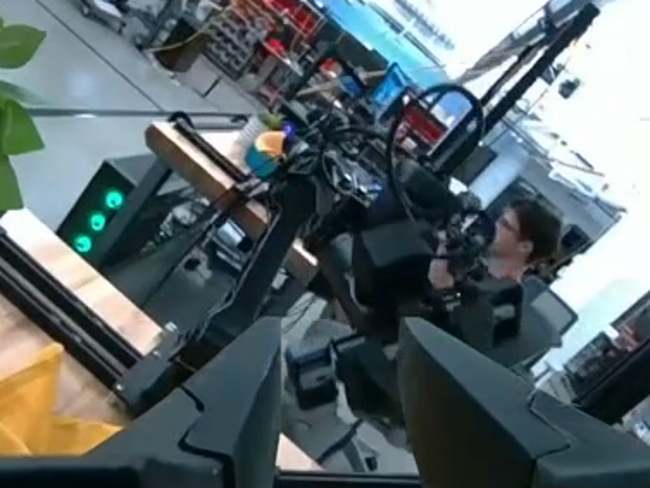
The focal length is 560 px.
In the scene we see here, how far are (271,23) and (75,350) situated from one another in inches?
196.14

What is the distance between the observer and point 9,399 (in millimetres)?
540

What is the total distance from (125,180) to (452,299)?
1.938 m

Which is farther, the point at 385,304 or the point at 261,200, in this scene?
the point at 261,200

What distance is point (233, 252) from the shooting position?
2.692m

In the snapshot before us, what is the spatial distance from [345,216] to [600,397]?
0.312 metres

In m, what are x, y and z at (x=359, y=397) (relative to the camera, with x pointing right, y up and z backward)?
(0.024, -0.109, -0.398)

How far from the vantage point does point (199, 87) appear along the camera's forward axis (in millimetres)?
5226

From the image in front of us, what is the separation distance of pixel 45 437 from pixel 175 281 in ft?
6.340

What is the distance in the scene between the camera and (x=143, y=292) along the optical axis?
2.201 meters

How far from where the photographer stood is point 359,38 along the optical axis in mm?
5319

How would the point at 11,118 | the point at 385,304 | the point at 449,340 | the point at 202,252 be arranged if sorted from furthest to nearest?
1. the point at 202,252
2. the point at 385,304
3. the point at 11,118
4. the point at 449,340

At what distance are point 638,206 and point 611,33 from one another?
149.0 cm

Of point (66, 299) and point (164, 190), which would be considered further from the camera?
point (164, 190)

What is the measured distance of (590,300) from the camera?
4953 millimetres

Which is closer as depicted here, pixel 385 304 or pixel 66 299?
pixel 385 304

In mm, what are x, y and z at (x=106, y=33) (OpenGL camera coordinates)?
(-1969, 1888, -4914)

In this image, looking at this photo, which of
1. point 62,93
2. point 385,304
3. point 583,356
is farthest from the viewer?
point 583,356

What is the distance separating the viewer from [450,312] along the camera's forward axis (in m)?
0.407

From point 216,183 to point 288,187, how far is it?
41.06 inches

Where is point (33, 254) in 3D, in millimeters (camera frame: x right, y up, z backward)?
(-427, -15, -794)

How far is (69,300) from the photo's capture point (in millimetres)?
759

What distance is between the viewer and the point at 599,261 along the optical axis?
16.210 feet
